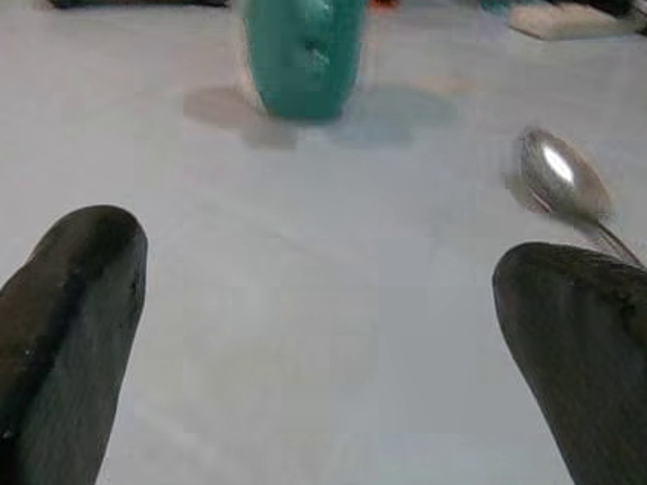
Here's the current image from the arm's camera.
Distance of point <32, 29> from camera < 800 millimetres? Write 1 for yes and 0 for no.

1

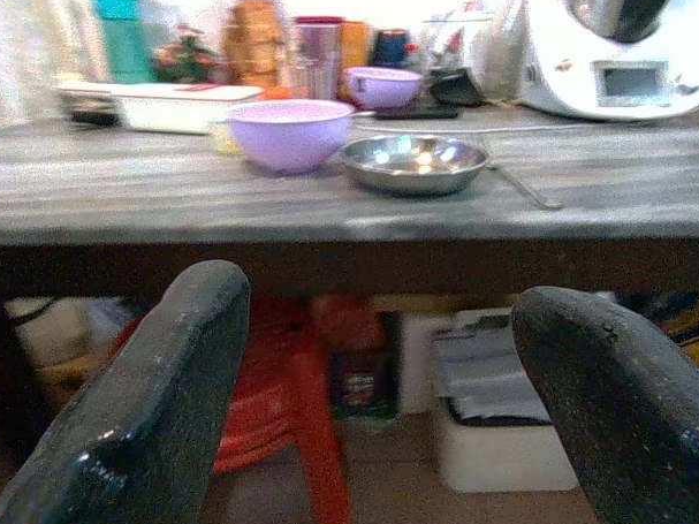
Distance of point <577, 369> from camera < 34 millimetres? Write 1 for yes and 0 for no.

0

